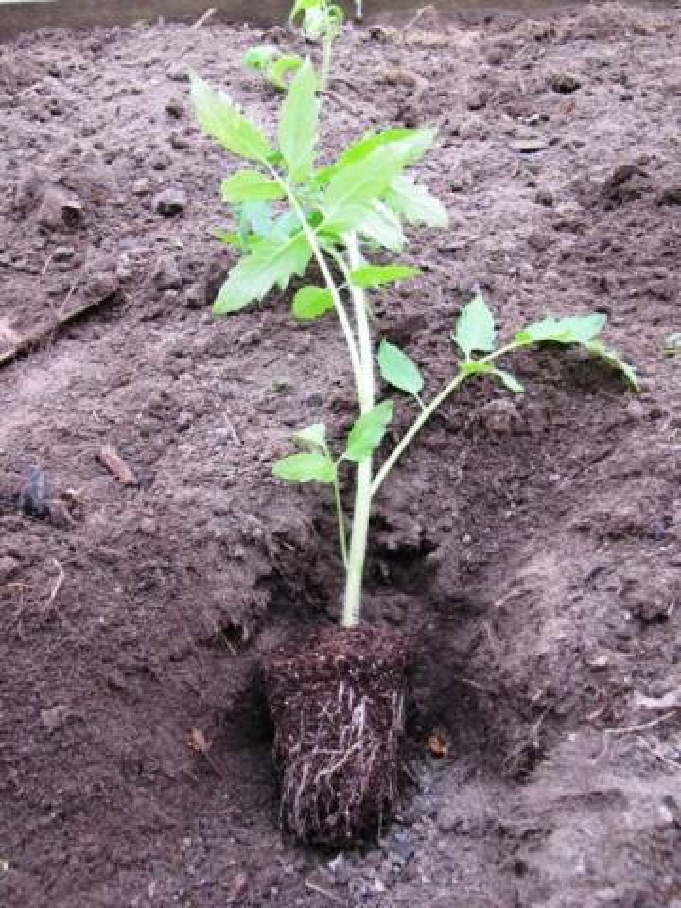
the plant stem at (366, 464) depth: 75.8 cm
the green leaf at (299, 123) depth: 74.3 cm
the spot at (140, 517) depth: 74.6 cm
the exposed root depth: 70.3 cm
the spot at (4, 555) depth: 71.7 cm
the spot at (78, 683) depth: 69.8 cm
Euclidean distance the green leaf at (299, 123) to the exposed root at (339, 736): 27.8 cm
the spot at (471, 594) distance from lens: 76.2 cm
